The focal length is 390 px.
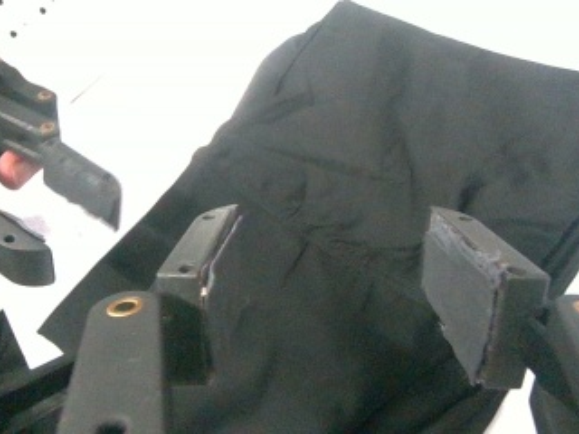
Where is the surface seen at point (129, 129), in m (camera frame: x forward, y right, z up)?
(0.308, -0.125, 0.069)

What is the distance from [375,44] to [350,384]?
0.209 metres

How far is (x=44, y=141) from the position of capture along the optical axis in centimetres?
17.3

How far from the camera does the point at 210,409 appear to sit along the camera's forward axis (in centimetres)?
17.7

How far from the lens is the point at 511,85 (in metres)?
0.201

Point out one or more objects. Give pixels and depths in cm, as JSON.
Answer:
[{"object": "cloth", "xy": [453, 116], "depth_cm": 20.4}]

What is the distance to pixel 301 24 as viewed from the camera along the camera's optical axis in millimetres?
303

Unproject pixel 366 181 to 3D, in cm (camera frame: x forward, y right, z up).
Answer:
(20.3, 4.0, 1.8)

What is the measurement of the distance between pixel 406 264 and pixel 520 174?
65mm

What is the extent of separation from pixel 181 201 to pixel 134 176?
0.176 ft

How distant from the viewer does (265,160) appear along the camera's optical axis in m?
0.237

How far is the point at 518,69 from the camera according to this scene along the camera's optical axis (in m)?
0.205

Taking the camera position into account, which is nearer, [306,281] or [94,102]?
[306,281]

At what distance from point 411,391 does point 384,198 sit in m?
0.088

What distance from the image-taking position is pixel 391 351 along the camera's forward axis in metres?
0.160

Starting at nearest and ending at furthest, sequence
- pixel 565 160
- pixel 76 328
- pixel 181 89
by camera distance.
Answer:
pixel 565 160 < pixel 76 328 < pixel 181 89

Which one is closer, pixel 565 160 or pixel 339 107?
pixel 565 160

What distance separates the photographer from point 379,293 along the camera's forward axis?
175 millimetres
